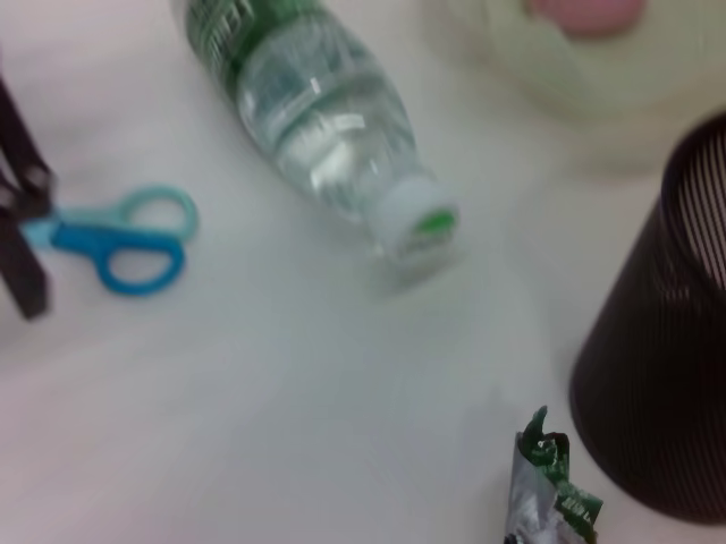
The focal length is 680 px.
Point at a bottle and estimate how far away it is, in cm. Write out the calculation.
Pixel: (321, 108)
Opposite edges: (267, 153), (384, 75)
Size in pixels = √((384 - 267)² + (153 - 75)²) = 141 px
Real size ≈ 5.6 cm
Depth = focal length · real size / size in pixels = 680 · 5.6 / 141 = 27.0 cm
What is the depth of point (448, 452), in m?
0.238
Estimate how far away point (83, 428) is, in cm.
24.4
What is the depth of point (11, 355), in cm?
26.1
